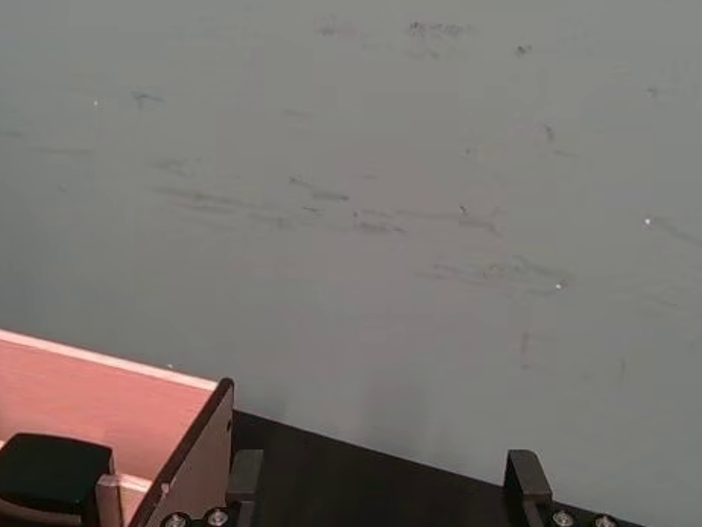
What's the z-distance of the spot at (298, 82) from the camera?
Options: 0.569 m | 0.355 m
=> 0.355 m
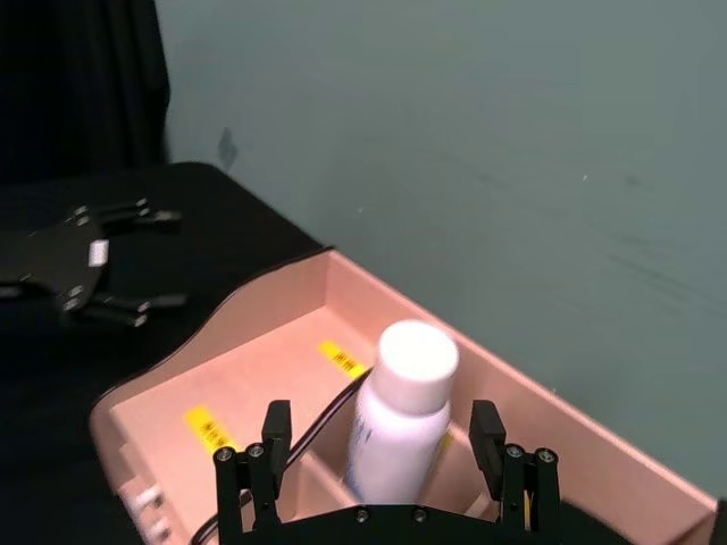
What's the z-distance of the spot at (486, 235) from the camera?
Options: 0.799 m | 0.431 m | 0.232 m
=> 0.431 m
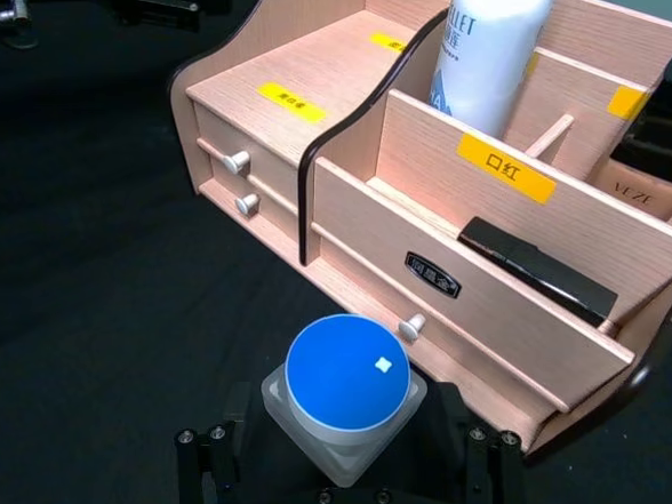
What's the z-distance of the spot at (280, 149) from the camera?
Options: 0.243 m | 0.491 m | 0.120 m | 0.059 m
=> 0.243 m
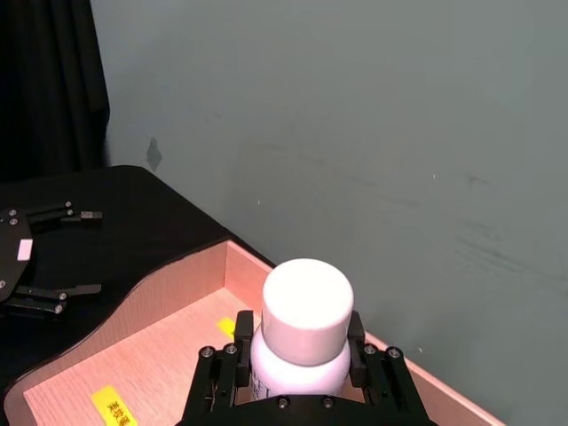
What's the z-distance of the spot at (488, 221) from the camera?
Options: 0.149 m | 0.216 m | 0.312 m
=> 0.312 m
